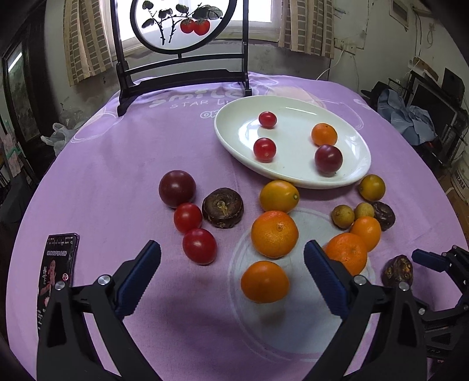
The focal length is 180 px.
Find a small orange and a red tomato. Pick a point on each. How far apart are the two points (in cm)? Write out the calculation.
Small orange: at (264, 281), depth: about 12.0 cm
Red tomato: at (199, 246), depth: about 14.3 cm
Difference in the image plane: about 5.5 cm
Depth difference = 14.3 - 12.0 = 2.3 cm
Distance = sqrt(difference in the image plane^2 + depth difference^2) = sqrt(5.5^2 + 2.3^2) = 6.0 cm
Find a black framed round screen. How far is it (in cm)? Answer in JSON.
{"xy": [181, 44], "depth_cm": 32.7}
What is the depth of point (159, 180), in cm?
22.4
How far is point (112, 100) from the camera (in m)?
0.448
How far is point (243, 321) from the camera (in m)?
0.122
